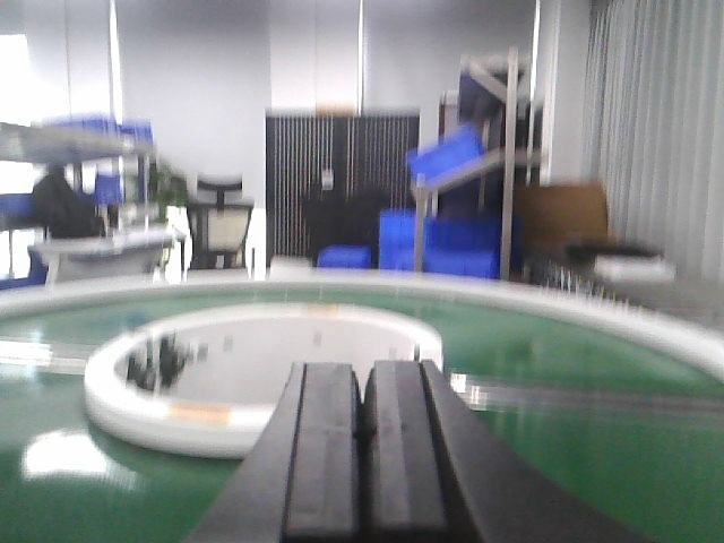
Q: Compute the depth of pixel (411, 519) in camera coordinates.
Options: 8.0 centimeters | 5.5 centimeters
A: 8.0 centimeters
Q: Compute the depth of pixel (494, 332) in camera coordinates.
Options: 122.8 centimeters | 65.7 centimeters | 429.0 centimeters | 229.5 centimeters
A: 122.8 centimeters
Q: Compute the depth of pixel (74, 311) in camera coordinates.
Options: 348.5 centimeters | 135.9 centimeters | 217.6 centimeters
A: 135.9 centimeters
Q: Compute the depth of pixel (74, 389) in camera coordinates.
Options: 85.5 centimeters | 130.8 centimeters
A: 85.5 centimeters
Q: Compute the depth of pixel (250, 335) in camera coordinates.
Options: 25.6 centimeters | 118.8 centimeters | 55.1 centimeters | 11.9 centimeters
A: 118.8 centimeters
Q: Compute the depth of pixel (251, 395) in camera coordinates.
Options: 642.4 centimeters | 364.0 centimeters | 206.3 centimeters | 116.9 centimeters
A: 116.9 centimeters
